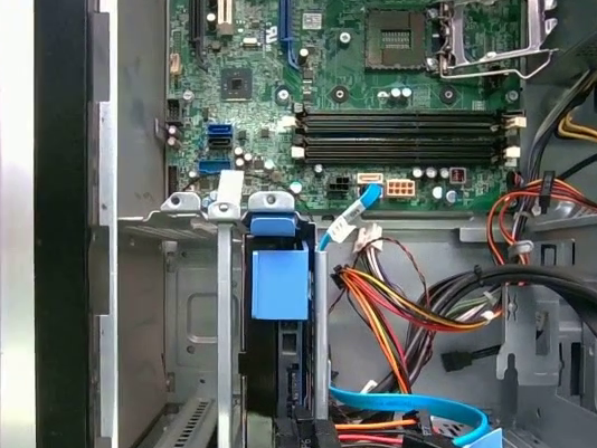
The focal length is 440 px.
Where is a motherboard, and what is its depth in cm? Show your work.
Position in the image: (318, 95)
Edge pixels: (168, 103), (519, 103)
Apparent size = 519 − 168 = 351 px
Actual size ≈ 24.2 cm
Depth = focal length × actual size ÷ apparent size = 440 × 24.2 ÷ 351 = 30.3 cm
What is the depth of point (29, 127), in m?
0.330
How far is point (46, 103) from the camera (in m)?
0.153
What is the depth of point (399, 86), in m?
0.306
